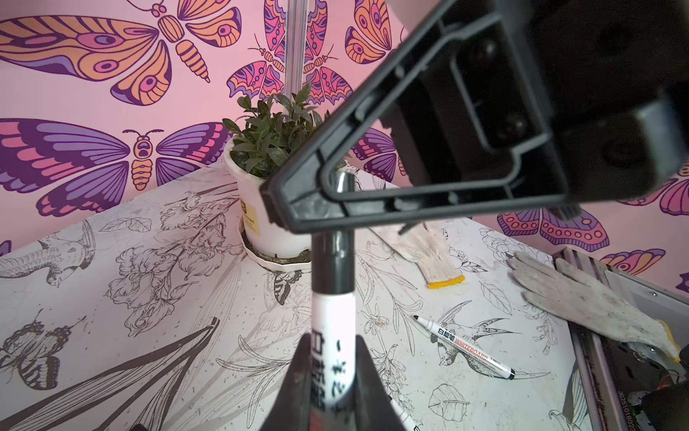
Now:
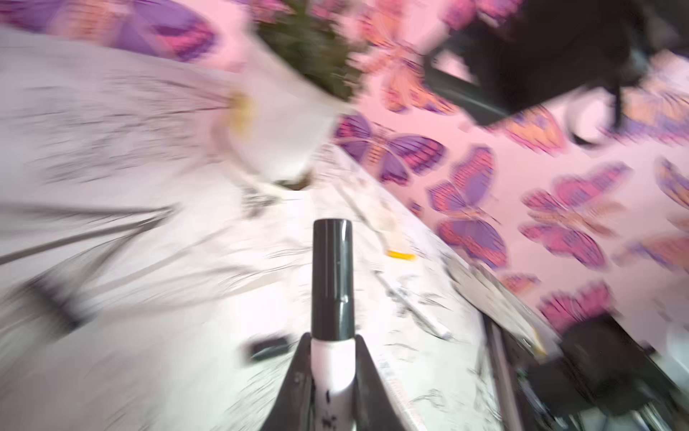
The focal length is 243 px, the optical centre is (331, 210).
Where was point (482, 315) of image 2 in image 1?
[572, 325]
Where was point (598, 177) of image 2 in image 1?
out of view
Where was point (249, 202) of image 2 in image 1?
[279, 285]
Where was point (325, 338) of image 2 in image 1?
moved
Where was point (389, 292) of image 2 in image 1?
[432, 337]
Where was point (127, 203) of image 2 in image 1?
[183, 333]
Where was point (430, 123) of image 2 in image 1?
hidden
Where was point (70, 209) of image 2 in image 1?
[148, 354]
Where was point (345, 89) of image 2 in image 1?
hidden
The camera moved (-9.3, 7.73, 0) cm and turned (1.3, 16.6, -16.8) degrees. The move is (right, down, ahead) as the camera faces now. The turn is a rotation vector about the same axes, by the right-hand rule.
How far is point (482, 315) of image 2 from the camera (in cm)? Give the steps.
Same point in image 1: (572, 325)
Lens distortion: small, but non-square pixels can throw off triangulation
Depth: about 45.0 cm
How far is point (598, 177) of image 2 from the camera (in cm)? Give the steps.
Same point in image 1: out of view, so can't triangulate
Depth: about 48.9 cm
